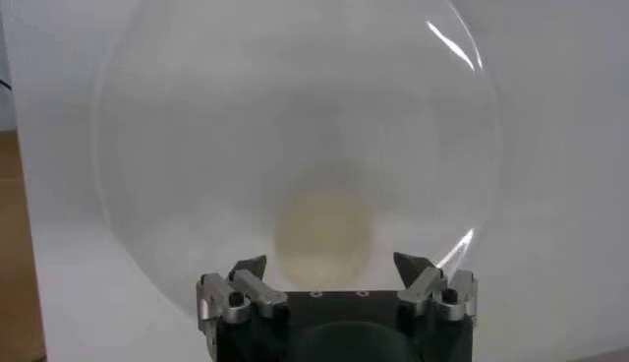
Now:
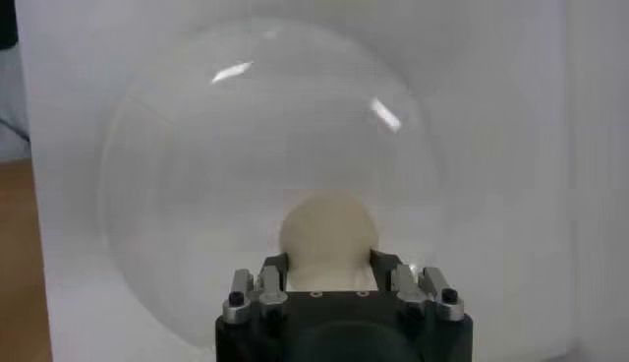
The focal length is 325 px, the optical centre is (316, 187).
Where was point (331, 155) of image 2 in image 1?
[374, 104]
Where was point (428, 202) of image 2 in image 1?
[487, 164]
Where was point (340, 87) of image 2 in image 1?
[387, 18]
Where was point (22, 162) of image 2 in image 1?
hidden
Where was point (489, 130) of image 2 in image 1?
[561, 81]
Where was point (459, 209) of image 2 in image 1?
[520, 174]
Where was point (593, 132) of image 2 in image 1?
out of view
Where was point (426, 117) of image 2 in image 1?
[486, 62]
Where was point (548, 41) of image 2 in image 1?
out of view
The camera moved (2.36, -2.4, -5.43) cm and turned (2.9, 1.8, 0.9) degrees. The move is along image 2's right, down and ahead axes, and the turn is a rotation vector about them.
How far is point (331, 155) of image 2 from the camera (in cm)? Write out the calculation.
In image 1: (374, 104)
Lens distortion: small
Corrected for the turn = (374, 104) rotated by (-2.9, -1.8, -0.9) degrees = (362, 121)
Disparity in y = 121 - 155 = -34 px
Pixels from centre = 121 - 187 = -66 px
Depth = (focal length * move down - pixels from centre * move ahead) / disparity = (325 * (-2.4) - (-66) * (-5.43)) / (-34) = (-780 - 358.38) / (-34) = -1138.38 / (-34) = 33.5 cm
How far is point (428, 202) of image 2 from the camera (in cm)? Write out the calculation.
In image 1: (487, 164)
Lens distortion: small
Corrected for the turn = (487, 164) rotated by (-2.9, -1.8, -0.9) degrees = (474, 178)
Disparity in x = 474 - 428 = 46 px
Pixels from centre = 474 - 316 = 158 px
Depth = (focal length * move right - pixels from centre * move ahead) / disparity = (325 * 2.36 - 158 * (-5.43)) / 46 = (767 - (-857.94)) / 46 = 1624.94 / 46 = 35.3 cm
